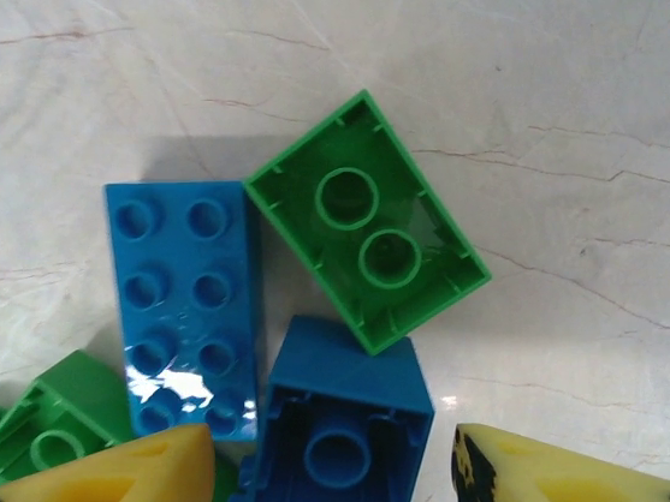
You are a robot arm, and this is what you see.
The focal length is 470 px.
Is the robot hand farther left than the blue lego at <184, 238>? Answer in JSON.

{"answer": false}

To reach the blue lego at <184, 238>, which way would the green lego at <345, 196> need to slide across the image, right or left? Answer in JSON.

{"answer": "left"}

